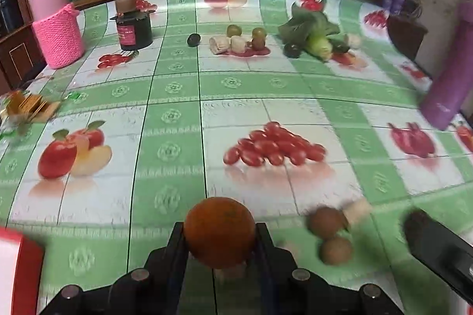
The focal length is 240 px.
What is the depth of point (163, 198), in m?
0.179
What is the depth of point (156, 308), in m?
0.064
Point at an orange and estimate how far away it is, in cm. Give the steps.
Location: (219, 228)
Endpoints: (183, 233), (255, 233)
Size in the image = 255 - 183 = 72 px
Actual size ≈ 3.2 cm
Distance from the camera = focal length · actual size / size in the image = 240 · 3.2 / 72 = 10.7 cm
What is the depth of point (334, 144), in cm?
21.6
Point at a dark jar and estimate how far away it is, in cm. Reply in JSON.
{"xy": [132, 22], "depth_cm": 30.2}
